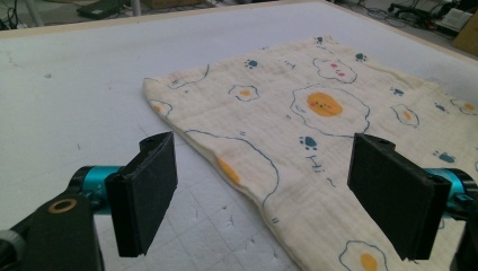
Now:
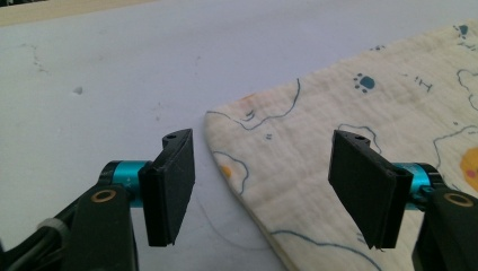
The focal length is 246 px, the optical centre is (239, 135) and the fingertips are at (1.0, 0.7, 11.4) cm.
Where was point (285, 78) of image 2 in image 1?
[199, 65]
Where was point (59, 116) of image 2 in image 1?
[33, 90]
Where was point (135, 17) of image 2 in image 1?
[90, 35]
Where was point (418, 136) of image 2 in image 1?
[283, 89]
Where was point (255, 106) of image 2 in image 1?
[178, 78]
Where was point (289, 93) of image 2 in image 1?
[201, 71]
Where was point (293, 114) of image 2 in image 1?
[204, 81]
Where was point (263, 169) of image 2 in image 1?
[182, 106]
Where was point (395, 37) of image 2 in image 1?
[275, 43]
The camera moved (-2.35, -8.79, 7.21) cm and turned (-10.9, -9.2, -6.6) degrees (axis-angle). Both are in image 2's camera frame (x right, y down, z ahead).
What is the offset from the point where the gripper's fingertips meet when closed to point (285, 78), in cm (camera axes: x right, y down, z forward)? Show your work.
Match in image 1: (199, 65)
Lens distortion: small
With the camera's turn undone = (199, 65) rotated by (10.9, 9.2, 6.6) degrees = (249, 10)
Shift in y = 10 - 78 = -68 px
Pixels from centre = 10 - 135 = -125 px
Depth = (focal length * move down - pixels from centre * move ahead) / shift = (246 * (-8.79) - (-125) * 7.21) / (-68) = (-2162.34 - (-901.25)) / (-68) = -1261.09 / (-68) = 18.5 cm
Right of the camera = (x - centre x) * depth / focal length = (285 - 239) * 18.5 / 246 = 3.5 cm
Down from the camera = (y - centre y) * depth / focal length = (78 - 135) * 18.5 / 246 = -4.3 cm
Offset = (right, down, depth) - fingertips = (3.5, -4.3, 18.5) - (1.0, 0.7, 11.4) = (2.5, -5.0, 7.1) cm
Would the fingertips close on that exact spot? no
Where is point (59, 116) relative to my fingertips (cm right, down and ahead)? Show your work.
Match in image 1: (33, 90)
Lens distortion: small
With the camera's turn undone = (33, 90) rotated by (10.9, 9.2, 6.6) degrees = (91, 27)
Shift in y = 27 - 116 = -89 px
Pixels from centre = 27 - 135 = -108 px
Depth = (focal length * move down - pixels from centre * move ahead) / shift = (246 * (-8.79) - (-108) * 7.21) / (-89) = (-2162.34 - (-778.68)) / (-89) = -1383.66 / (-89) = 15.5 cm
Right of the camera ~ -11.5 cm
Down from the camera ~ -1.2 cm
Offset = (right, down, depth) - fingertips = (-11.5, -1.2, 15.5) - (1.0, 0.7, 11.4) = (-12.5, -1.9, 4.1) cm
Would the fingertips close on that exact spot? no
